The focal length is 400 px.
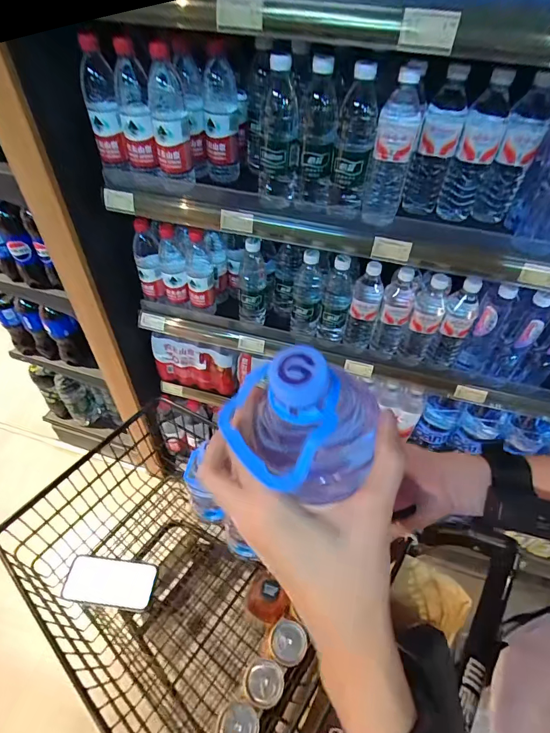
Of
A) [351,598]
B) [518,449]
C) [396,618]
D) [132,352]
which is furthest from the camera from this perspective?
[132,352]

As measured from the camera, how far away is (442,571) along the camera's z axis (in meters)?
0.615

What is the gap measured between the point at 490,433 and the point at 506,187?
23.91 inches

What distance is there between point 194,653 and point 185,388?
27.51 inches

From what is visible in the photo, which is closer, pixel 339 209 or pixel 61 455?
pixel 339 209

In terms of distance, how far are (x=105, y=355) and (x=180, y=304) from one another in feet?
0.944

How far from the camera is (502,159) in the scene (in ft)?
2.117

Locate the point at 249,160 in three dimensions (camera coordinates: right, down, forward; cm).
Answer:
(-5.3, -43.6, 84.0)

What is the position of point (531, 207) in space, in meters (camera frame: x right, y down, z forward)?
(0.428, -0.265, 0.663)

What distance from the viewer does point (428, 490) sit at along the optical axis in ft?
1.263

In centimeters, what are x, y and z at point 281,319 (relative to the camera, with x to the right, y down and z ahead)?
(1.6, -11.4, 97.3)

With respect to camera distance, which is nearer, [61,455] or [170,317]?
[170,317]

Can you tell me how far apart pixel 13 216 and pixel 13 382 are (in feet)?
3.914

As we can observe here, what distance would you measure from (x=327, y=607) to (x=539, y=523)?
8.85 inches

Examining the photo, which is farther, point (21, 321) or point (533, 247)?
point (21, 321)

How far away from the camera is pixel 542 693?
332mm

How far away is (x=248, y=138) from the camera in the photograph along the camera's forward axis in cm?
80.2

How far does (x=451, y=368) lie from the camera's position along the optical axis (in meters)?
0.896

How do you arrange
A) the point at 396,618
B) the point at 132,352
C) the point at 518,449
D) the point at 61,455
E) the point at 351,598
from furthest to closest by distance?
the point at 61,455 → the point at 132,352 → the point at 518,449 → the point at 396,618 → the point at 351,598

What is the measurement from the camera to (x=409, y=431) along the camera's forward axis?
42.05 inches

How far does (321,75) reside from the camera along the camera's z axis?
609 millimetres

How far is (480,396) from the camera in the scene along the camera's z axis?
35.19 inches

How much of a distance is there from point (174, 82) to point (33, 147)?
26.8 centimetres
